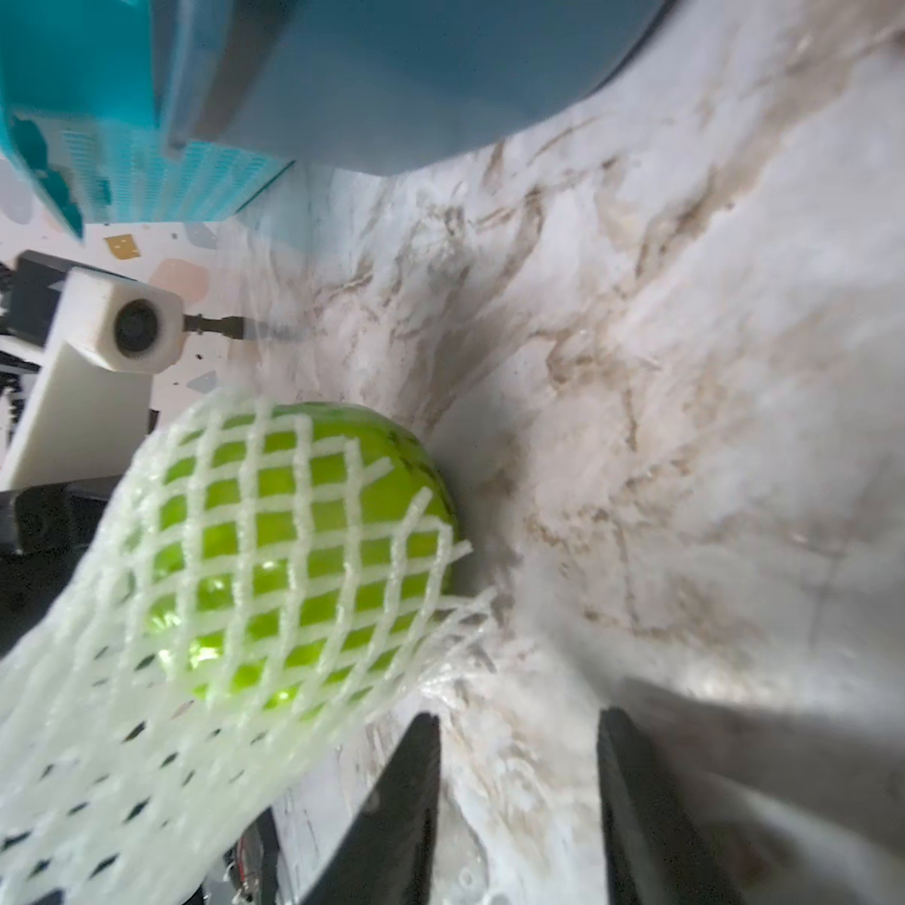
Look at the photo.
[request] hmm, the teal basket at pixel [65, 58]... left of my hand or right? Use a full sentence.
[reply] Compared with the jaws, the teal basket at pixel [65, 58] is off to the left.
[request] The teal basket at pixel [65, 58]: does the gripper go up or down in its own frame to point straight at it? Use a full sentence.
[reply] To aim directly at the teal basket at pixel [65, 58], the end effector must shift, in its own frame, up.
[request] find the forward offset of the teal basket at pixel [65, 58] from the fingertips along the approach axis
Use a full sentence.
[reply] In the gripper's forward direction, the gap from the tips to the teal basket at pixel [65, 58] measures 129 mm.
